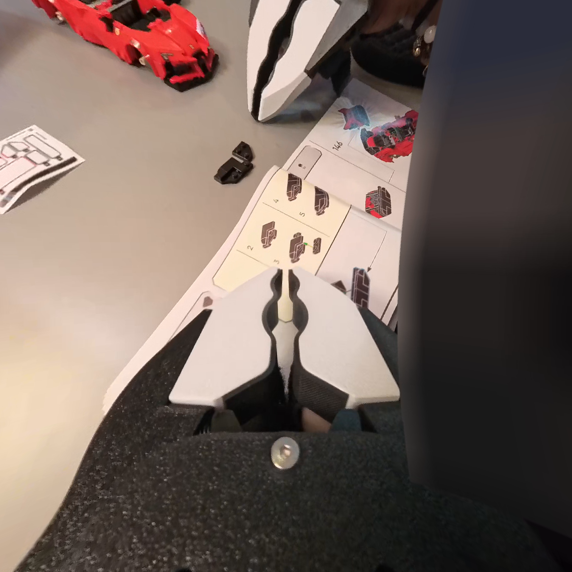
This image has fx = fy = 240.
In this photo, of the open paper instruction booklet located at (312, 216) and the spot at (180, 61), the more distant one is the spot at (180, 61).
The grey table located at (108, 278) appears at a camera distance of 15.8 cm.
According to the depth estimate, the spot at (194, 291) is 16.1 cm from the camera.
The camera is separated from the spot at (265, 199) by 17.1 cm.
